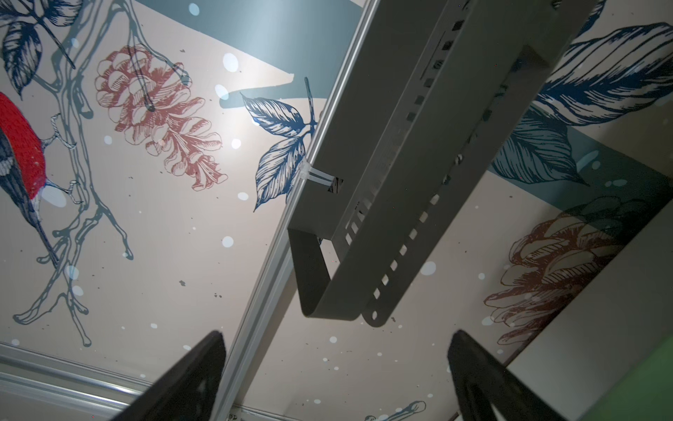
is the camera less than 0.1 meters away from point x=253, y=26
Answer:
No.
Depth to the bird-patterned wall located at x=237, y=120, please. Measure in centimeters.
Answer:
28.4 centimeters.
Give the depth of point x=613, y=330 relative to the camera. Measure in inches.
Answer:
11.6 inches.
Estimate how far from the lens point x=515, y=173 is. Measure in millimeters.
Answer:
307 millimeters.
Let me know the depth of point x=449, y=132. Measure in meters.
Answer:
0.119 meters.
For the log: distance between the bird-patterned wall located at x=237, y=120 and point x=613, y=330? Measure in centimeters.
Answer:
52.4 centimeters.
